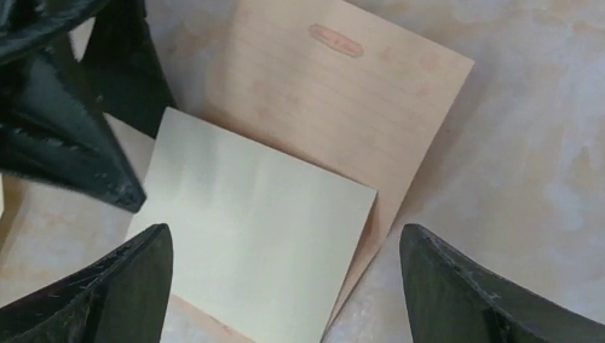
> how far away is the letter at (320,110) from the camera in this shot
approx. 28.8 centimeters
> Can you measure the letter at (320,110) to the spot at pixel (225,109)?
approx. 7.1 centimeters
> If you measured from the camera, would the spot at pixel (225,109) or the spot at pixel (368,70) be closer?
the spot at pixel (368,70)
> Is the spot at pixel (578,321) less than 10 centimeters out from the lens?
yes
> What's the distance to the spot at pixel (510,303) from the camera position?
approx. 9.0 centimeters
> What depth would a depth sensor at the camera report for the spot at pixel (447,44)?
approx. 29.3 centimeters
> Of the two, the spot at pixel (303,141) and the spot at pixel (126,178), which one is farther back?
the spot at pixel (303,141)
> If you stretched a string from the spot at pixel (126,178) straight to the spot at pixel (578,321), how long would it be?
approx. 21.5 centimeters
